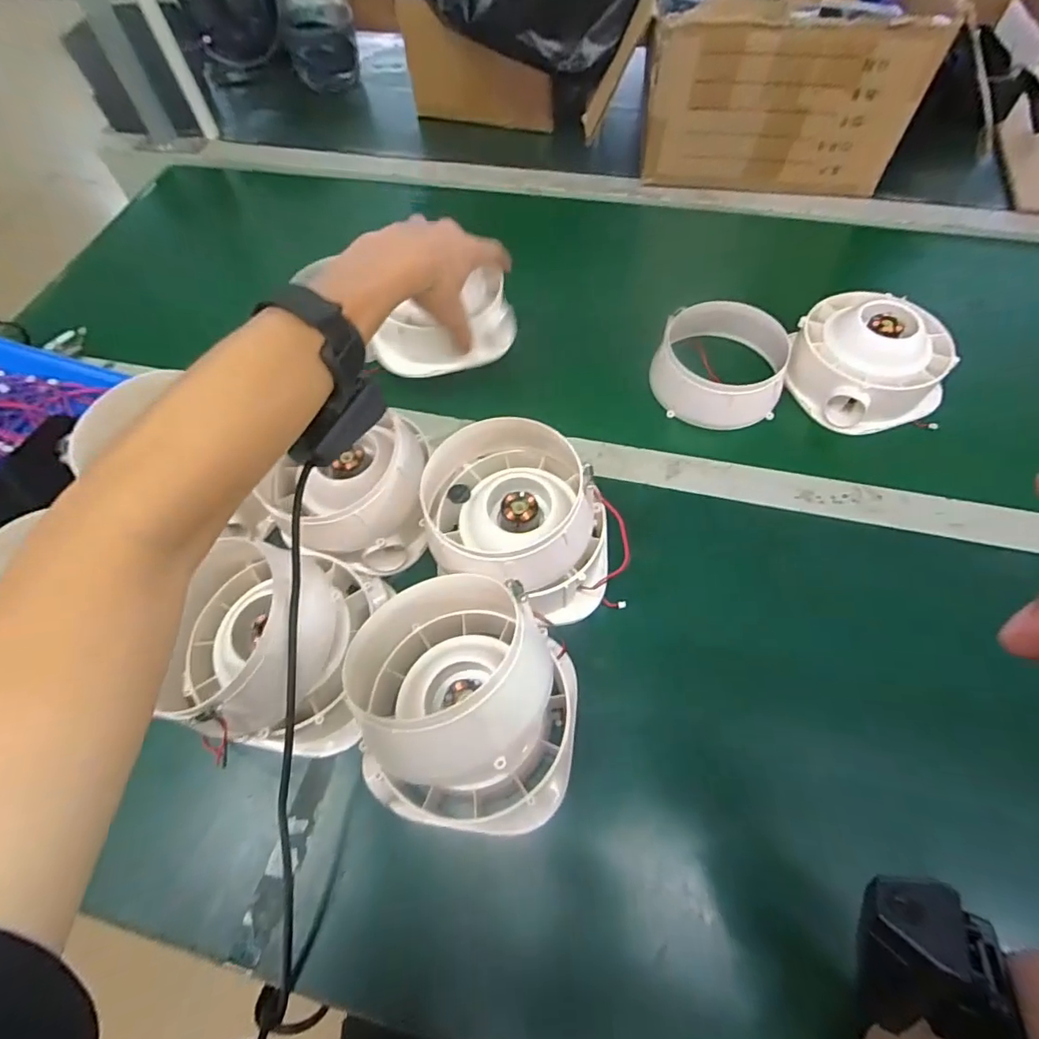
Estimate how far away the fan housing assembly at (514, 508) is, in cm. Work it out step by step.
Opposite edges: (541, 422), (541, 619)
Actual span ~ 15.1 cm
Apparent span = 619 - 422 = 197 px
Focal length ~ 530 px
Distance = focal length * actual span / apparent span = 530 * 15.1 / 197 = 40.6 cm
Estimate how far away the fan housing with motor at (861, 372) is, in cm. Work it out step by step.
Opposite edges: (788, 361), (959, 360)
Actual span ~ 16.3 cm
Apparent span = sqrt((959 - 788)**2 + (361 - 360)**2) = 171 px
Distance = focal length * actual span / apparent span = 530 * 16.3 / 171 = 50.5 cm
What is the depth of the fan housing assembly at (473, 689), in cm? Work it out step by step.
Opposite edges: (462, 574), (464, 832)
Actual span ~ 16.8 cm
Apparent span = sqrt((464 - 462)**2 + (832 - 574)**2) = 258 px
Distance = focal length * actual span / apparent span = 530 * 16.8 / 258 = 34.5 cm
